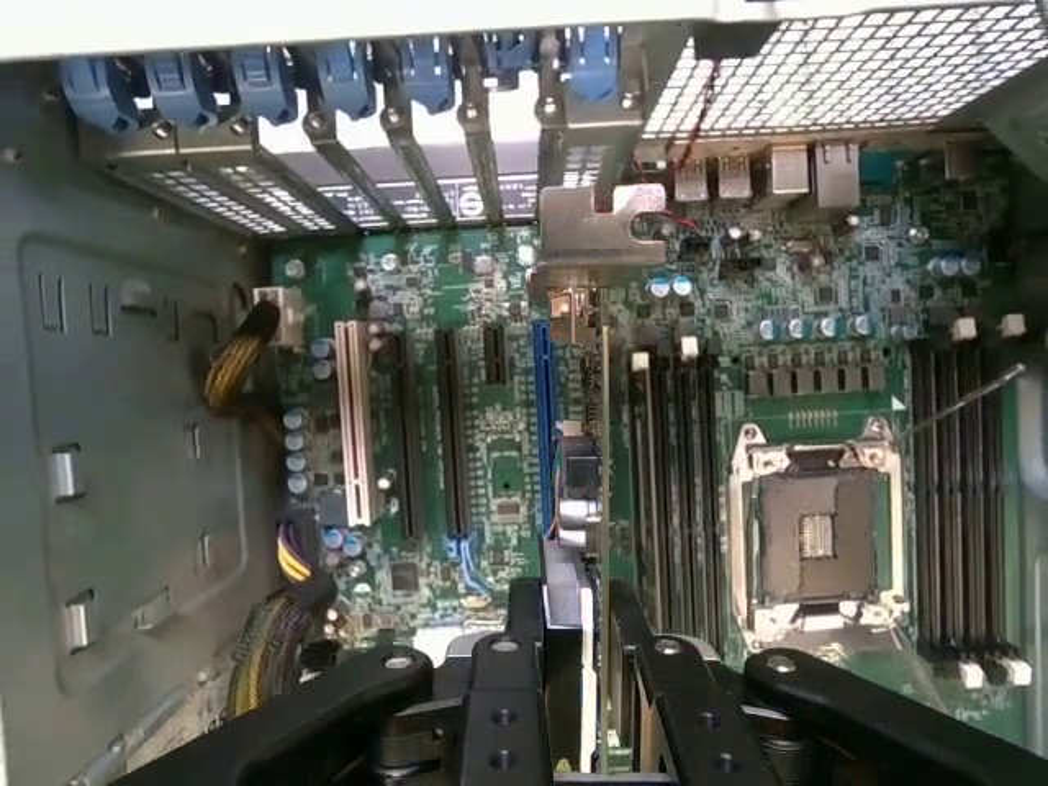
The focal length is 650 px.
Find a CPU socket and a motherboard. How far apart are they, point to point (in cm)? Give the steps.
CPU socket: pixel (814, 531), depth ≈ 28.0 cm
Motherboard: pixel (493, 271), depth ≈ 27.7 cm
Gap in the image plane ≈ 18.0 cm
Depth gap = 28.0 − 27.7 = 0.3 cm
Total distance = √(gap in the image plane² + depth gap²) = √(18.0² + 0.3²) = 18.0 cm
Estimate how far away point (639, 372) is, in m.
0.26
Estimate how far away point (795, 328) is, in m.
0.27
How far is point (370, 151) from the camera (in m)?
0.18
